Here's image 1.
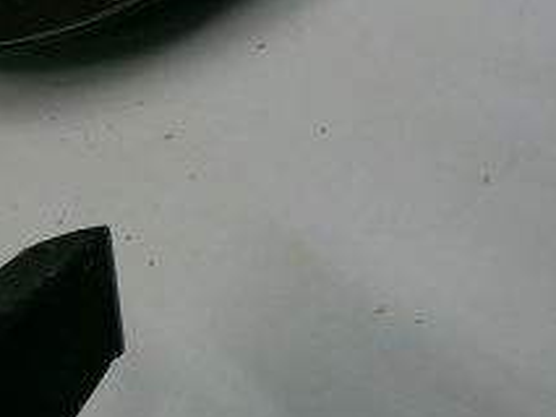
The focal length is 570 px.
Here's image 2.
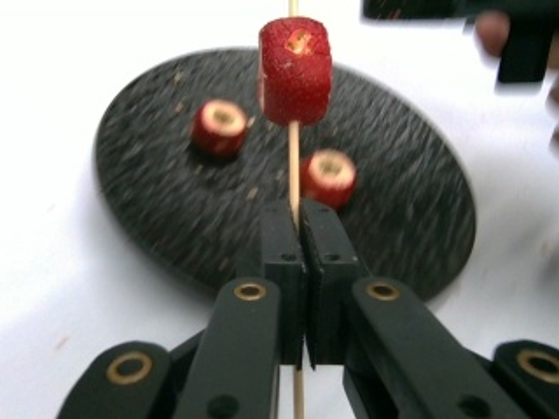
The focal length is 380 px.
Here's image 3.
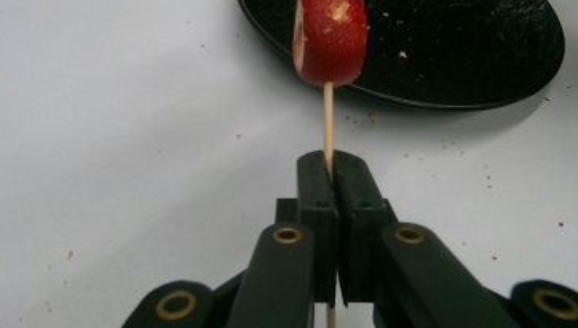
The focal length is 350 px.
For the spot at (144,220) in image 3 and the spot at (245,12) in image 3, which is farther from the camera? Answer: The spot at (245,12) in image 3.
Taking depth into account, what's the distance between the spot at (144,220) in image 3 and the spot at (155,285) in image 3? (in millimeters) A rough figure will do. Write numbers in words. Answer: Twenty-eight millimetres.
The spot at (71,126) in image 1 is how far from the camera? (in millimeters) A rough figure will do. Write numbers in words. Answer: One hundred seventy-seven millimetres.
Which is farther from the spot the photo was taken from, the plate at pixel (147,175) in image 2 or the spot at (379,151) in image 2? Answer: The spot at (379,151) in image 2.
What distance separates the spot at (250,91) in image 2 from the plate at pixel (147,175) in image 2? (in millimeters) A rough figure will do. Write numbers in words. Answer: One hundred six millimetres.
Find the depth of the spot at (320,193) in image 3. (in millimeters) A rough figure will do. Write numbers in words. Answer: Eighty-five millimetres.
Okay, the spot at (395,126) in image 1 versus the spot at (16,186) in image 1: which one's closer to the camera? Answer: The spot at (395,126) in image 1.
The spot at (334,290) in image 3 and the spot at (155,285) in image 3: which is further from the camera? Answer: The spot at (155,285) in image 3.
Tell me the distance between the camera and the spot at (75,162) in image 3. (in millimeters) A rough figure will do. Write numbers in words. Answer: One hundred fifty-three millimetres.
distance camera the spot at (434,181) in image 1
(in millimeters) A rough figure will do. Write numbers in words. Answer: One hundred twenty-eight millimetres.
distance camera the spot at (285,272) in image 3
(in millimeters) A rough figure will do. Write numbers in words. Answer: Sixty-one millimetres.
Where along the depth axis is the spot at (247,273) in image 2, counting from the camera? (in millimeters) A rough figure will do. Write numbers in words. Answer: Eighty-five millimetres.
